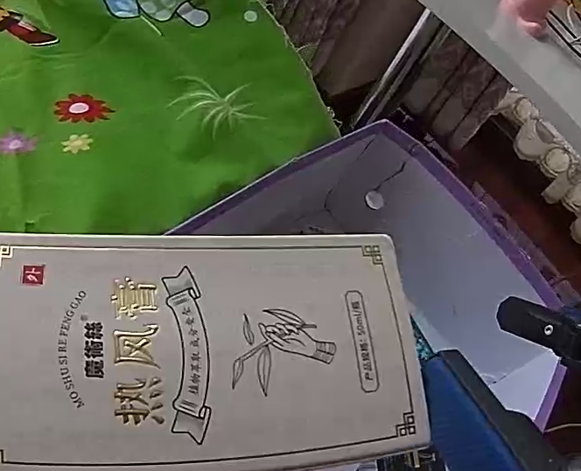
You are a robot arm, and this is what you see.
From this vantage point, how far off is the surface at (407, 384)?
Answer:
Around 11.3 cm.
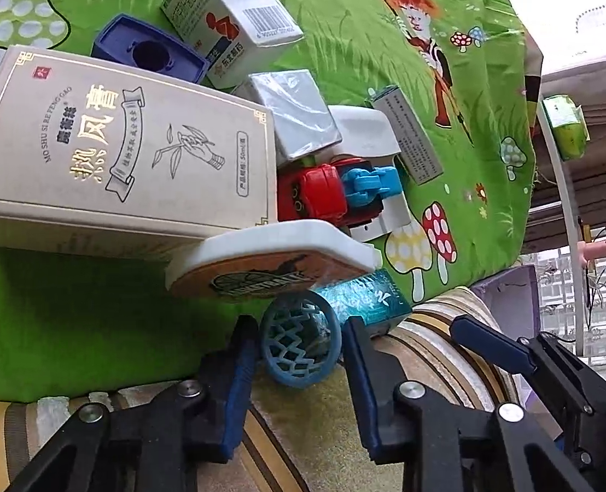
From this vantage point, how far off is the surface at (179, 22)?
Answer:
Around 14.1 cm.
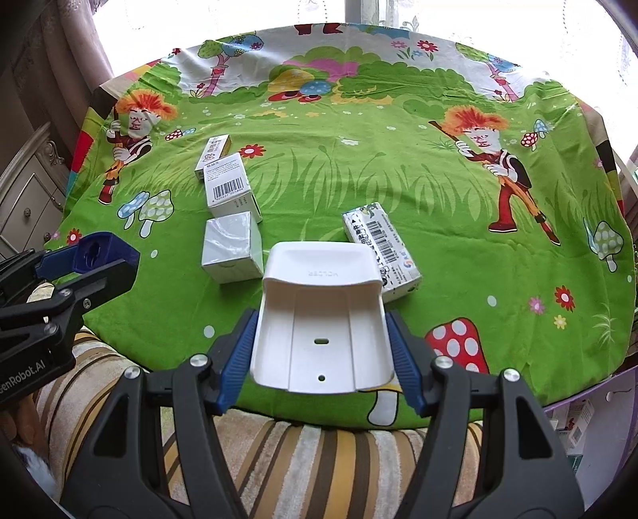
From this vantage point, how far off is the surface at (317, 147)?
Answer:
Around 28.1 cm.
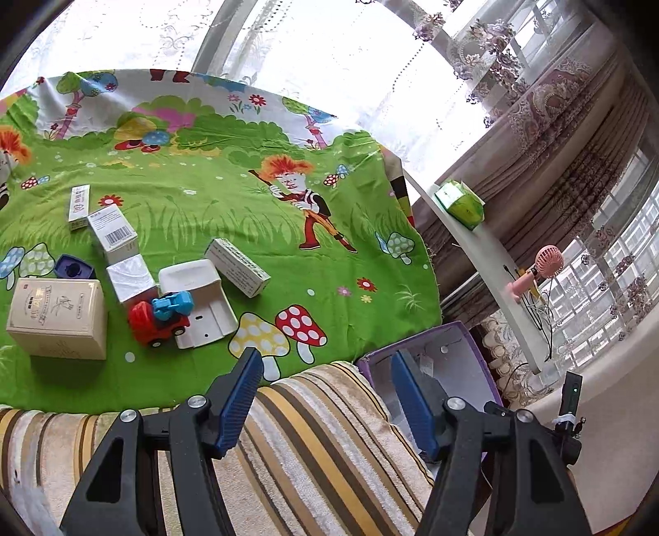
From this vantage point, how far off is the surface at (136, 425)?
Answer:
Around 5.5 cm.
